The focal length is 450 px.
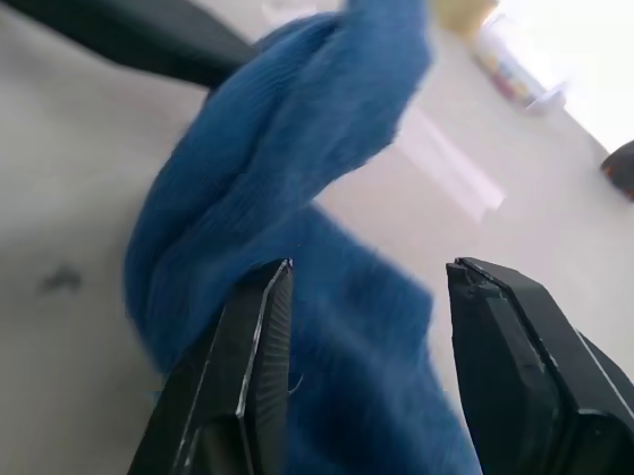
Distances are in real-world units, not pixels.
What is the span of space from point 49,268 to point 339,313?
0.072m

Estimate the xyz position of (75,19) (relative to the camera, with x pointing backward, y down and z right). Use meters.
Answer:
(-0.090, -0.044, -0.048)

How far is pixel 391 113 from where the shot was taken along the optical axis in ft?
0.310

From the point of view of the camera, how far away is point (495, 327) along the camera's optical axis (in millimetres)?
70

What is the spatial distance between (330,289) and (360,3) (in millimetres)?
77

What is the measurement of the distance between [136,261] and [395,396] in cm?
6.9

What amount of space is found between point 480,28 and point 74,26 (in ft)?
1.432

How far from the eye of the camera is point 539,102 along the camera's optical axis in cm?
40.7

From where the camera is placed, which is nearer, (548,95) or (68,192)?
(68,192)

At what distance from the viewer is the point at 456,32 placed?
438 mm

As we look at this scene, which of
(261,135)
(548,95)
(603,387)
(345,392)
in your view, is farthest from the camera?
(548,95)

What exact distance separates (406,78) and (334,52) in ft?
0.062

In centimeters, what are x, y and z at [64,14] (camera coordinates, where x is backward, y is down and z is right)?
(-8.8, -4.4, -5.0)

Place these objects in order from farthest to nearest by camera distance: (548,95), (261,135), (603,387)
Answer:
(548,95), (261,135), (603,387)

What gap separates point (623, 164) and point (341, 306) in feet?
1.427

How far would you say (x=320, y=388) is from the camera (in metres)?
0.111

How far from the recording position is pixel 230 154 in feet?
0.256

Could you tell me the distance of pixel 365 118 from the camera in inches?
3.58

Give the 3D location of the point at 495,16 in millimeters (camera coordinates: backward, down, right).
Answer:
(-443, -225, 181)

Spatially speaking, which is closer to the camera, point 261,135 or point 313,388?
point 261,135

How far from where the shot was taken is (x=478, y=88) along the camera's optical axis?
0.375m

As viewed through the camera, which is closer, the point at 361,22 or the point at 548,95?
the point at 361,22

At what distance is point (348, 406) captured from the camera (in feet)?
0.357
